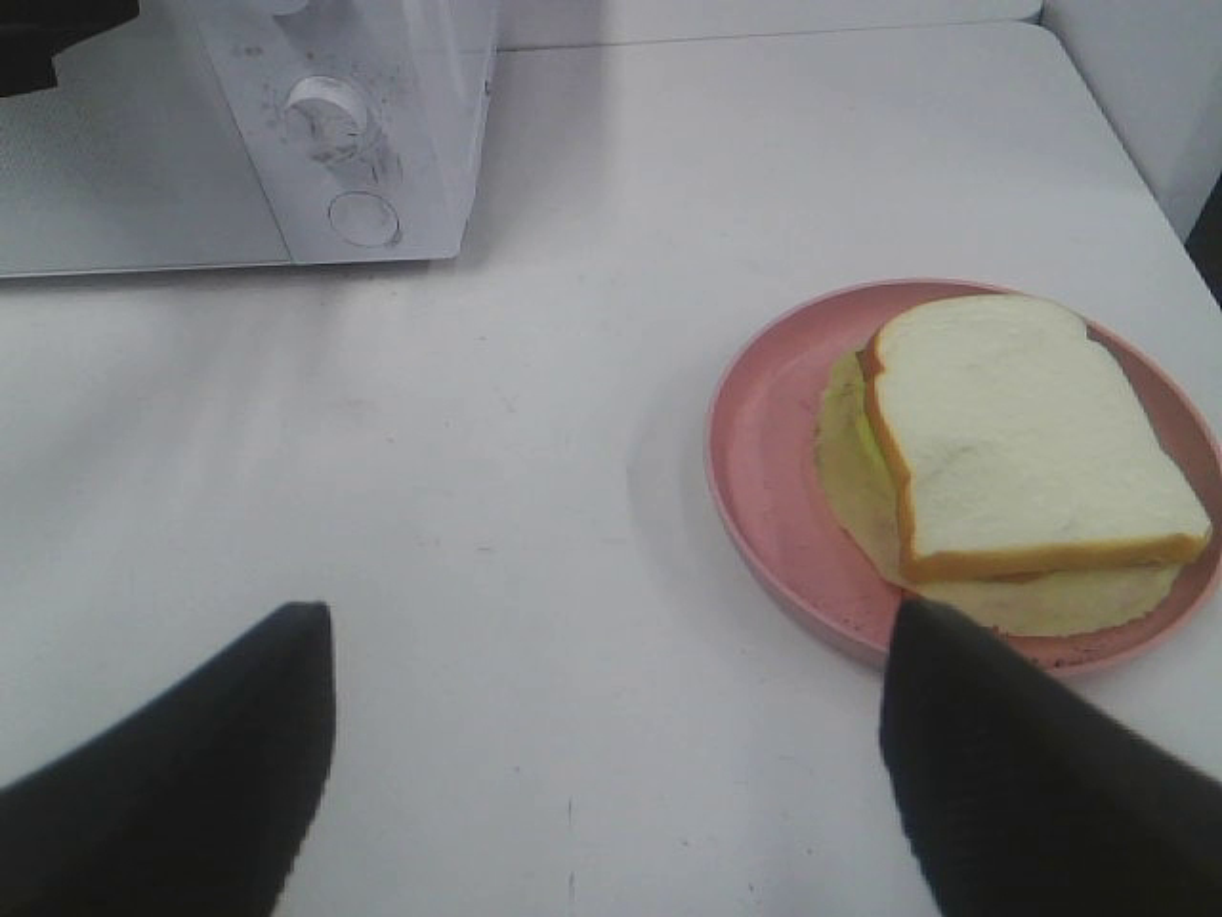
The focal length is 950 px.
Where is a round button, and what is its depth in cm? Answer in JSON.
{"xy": [363, 218], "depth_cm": 49.8}
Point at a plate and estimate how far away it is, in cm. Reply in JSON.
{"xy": [804, 558], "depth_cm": 40.0}
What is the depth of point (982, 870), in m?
0.096
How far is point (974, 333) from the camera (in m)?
0.416
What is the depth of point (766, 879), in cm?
33.0
